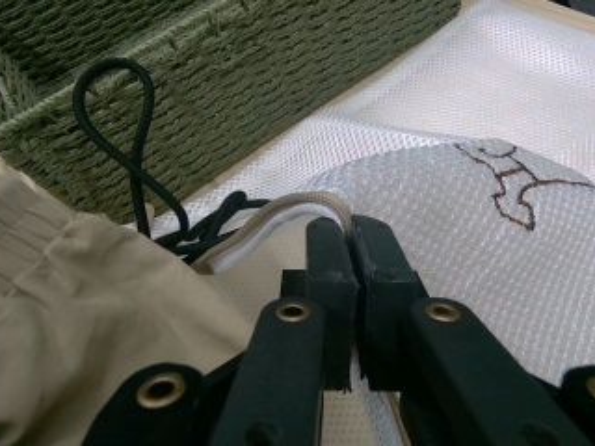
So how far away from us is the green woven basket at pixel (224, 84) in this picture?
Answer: approximately 0.276 m
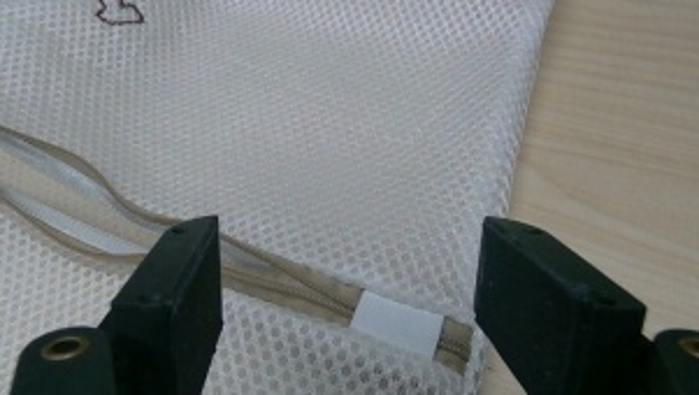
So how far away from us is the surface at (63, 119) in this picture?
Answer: approximately 0.192 m
